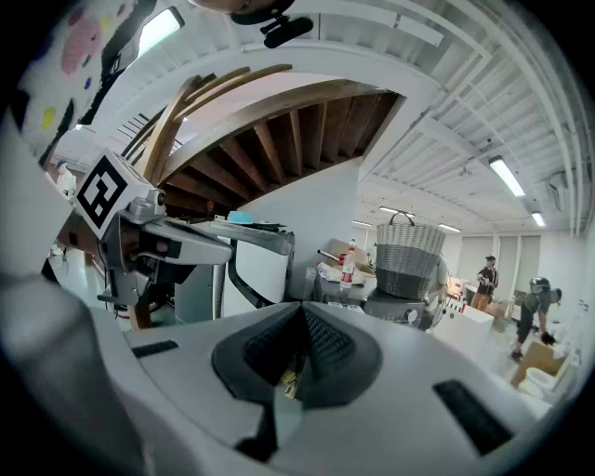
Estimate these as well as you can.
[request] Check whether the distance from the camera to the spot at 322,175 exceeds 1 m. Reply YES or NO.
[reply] YES
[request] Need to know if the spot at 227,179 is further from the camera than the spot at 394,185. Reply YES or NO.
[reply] NO
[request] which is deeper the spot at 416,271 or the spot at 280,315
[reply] the spot at 416,271
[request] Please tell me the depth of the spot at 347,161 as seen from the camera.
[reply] approximately 2.01 m
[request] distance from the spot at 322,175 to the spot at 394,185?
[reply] approximately 1.88 m
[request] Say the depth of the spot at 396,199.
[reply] approximately 3.45 m
